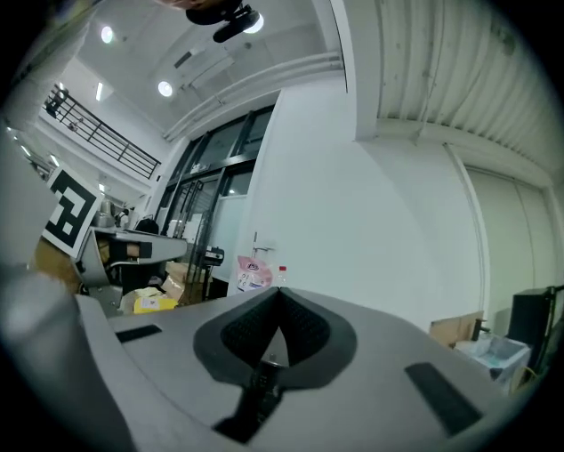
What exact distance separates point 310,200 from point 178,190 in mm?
3360

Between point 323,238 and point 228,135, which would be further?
point 228,135

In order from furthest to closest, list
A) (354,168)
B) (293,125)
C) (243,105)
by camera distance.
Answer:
(243,105)
(293,125)
(354,168)

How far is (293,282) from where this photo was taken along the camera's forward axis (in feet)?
3.273

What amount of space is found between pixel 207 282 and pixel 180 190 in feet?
9.556

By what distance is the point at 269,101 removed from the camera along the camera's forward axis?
2.468 metres

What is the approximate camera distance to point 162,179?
122.10 inches

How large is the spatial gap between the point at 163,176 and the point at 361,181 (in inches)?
191.93

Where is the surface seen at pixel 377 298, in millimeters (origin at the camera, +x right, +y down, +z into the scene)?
(657, 501, 745)

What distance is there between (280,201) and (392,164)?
109.9 cm

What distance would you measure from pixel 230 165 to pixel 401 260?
8.374 feet

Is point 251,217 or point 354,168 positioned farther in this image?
point 251,217

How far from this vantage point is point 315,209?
3.580 feet

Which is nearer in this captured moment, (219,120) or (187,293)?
(187,293)

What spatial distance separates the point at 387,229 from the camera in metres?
0.841

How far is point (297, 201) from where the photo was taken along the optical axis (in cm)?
117.2

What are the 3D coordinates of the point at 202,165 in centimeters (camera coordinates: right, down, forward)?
(-178.8, -136.5, 259.5)

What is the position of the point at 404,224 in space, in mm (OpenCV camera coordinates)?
(912, -6, 797)

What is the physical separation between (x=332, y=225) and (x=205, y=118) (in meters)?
4.770

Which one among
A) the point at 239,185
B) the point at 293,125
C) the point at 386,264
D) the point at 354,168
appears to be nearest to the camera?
the point at 386,264

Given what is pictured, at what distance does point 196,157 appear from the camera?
314.4 cm

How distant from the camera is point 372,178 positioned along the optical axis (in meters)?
0.977

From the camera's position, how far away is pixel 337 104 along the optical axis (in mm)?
1369
